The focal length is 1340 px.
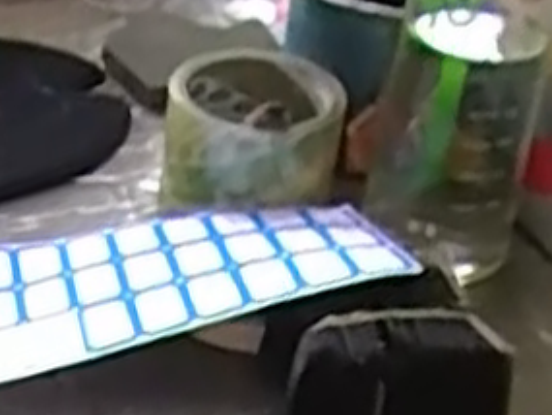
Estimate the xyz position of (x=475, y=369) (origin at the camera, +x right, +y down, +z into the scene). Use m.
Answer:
(0.077, 0.063, 0.543)

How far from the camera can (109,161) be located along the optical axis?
2.379 feet

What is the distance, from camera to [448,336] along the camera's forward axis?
1.819 ft

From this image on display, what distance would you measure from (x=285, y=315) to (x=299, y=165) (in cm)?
12.1

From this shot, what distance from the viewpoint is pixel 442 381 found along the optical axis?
0.544 metres

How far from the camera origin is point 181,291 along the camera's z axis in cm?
59.5

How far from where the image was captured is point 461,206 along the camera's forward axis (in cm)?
64.6

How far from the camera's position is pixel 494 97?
2.062 feet

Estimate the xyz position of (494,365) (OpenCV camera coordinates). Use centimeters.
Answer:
(8.5, 6.2, 54.3)

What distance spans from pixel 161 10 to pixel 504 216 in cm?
33.7

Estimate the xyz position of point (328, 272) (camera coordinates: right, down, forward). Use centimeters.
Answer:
(2.2, 2.8, 59.7)

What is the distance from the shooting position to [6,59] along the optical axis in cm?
79.6

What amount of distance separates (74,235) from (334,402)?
18.3cm

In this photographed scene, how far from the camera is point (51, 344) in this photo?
0.577 meters
